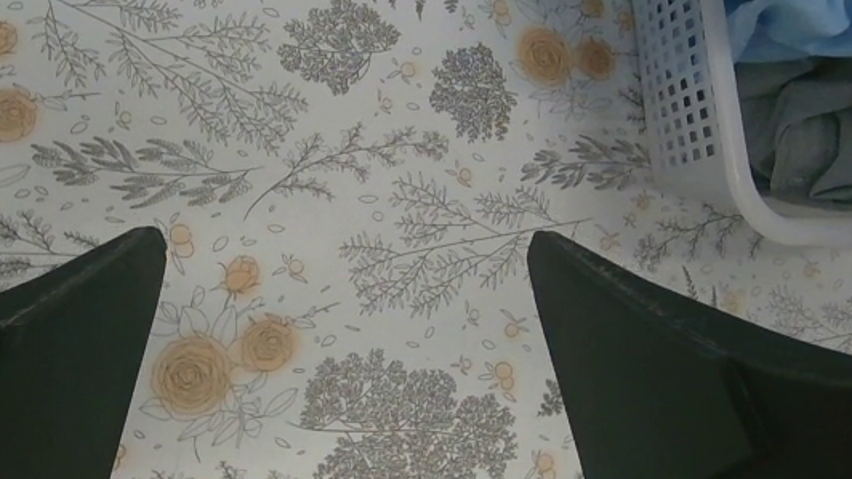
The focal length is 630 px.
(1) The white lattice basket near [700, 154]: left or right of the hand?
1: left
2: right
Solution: 2: right
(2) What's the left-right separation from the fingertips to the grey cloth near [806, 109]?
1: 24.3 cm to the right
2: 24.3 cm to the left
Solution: 1: 24.3 cm to the right
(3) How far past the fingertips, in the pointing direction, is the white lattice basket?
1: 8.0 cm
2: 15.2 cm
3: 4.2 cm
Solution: 2: 15.2 cm
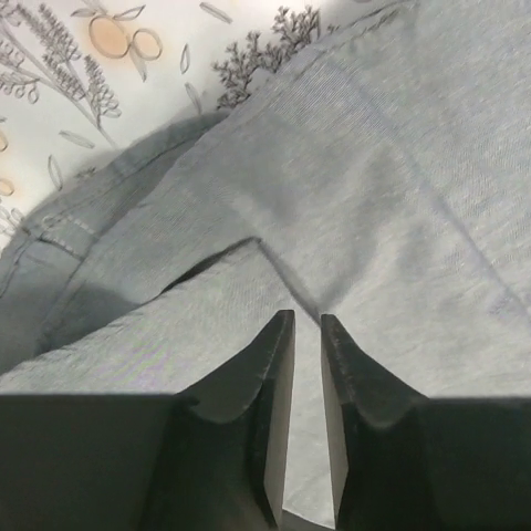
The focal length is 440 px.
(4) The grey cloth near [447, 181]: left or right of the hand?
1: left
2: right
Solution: 2: right
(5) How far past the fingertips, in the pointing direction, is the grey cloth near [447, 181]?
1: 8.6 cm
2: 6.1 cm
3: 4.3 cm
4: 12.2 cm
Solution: 3: 4.3 cm
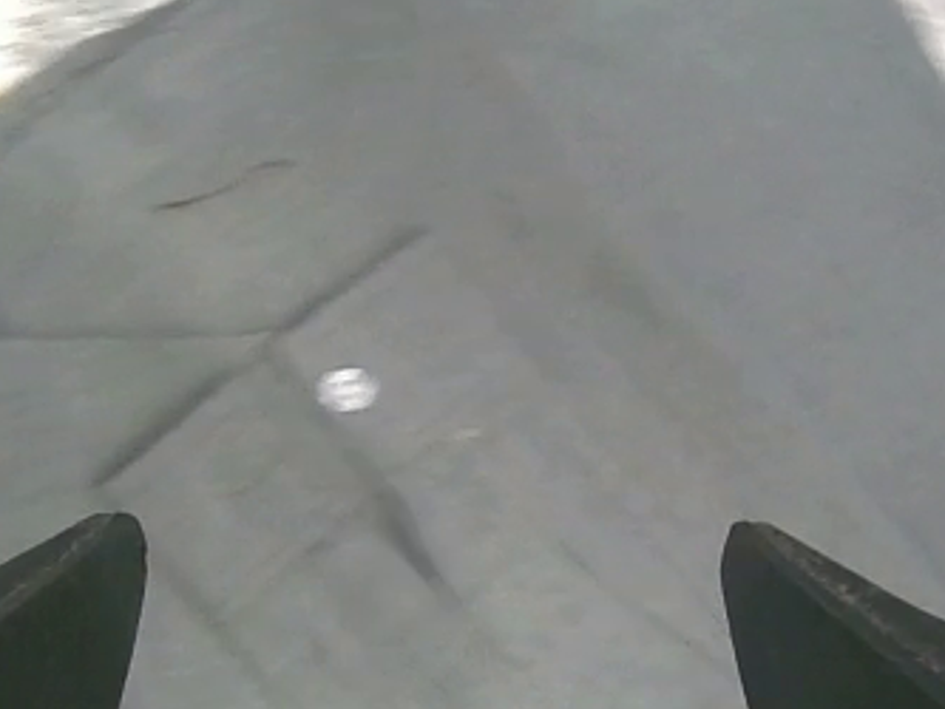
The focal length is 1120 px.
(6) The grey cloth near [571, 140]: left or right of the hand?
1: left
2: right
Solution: 2: right
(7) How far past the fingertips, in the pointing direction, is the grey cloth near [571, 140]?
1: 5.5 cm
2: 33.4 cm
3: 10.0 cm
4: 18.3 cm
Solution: 4: 18.3 cm
